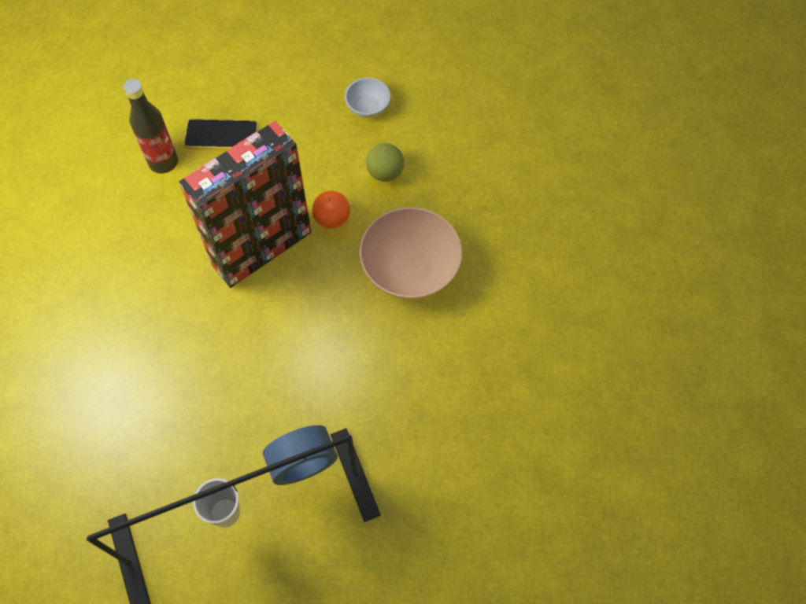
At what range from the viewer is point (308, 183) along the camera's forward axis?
1.779 meters

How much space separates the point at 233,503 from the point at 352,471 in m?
0.201

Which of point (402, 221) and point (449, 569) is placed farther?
point (402, 221)

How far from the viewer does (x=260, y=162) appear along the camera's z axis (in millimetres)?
1452

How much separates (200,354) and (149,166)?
0.413 metres

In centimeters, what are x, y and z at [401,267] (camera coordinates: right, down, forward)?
(-0.4, -6.4, 169.7)

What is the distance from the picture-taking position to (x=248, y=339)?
163.8 cm

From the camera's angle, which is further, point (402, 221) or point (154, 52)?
point (154, 52)

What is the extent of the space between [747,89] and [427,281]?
802 millimetres

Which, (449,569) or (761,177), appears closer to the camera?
(449,569)

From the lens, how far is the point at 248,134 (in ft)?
5.961

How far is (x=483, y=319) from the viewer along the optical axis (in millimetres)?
1657

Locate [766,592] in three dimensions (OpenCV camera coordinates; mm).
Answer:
(580, 464, 1456)

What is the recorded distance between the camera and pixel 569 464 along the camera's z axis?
1543mm

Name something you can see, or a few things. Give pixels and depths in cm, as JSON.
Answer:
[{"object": "bowl", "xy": [410, 252], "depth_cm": 171.0}]

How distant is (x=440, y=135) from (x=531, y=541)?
0.812m

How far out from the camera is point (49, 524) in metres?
1.495

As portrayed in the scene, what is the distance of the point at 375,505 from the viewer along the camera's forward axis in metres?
1.500
